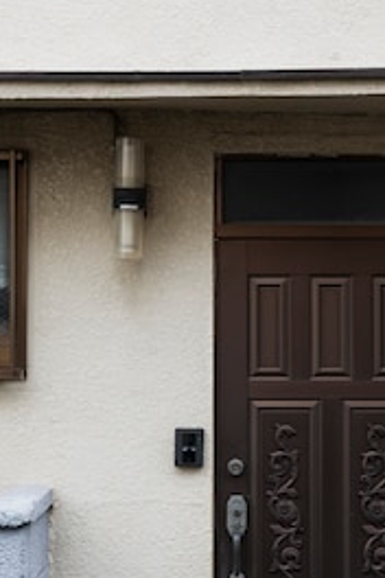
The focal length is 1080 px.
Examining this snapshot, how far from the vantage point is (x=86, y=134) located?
16.7 ft

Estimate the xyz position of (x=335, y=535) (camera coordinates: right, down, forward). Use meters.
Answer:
(0.67, 1.15, 4.99)

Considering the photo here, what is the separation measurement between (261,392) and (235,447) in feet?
0.93

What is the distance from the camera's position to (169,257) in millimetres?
5052

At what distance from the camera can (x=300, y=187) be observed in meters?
5.09

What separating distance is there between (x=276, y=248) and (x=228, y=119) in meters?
0.64

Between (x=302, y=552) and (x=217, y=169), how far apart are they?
1.84m

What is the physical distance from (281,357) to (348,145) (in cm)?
104

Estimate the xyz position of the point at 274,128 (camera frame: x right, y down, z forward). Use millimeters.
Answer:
(383, -746, 5080)

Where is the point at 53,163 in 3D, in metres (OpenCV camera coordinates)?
(-0.65, -0.58, 5.09)

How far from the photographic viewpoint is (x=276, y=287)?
507 centimetres

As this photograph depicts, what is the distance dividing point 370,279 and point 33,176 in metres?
1.65

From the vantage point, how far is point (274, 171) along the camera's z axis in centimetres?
511

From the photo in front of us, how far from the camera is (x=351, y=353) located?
16.5 ft

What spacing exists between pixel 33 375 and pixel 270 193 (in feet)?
4.57

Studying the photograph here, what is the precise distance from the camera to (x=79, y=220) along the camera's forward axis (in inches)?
200

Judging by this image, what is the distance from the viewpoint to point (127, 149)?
4924 mm

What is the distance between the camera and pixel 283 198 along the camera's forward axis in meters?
5.10
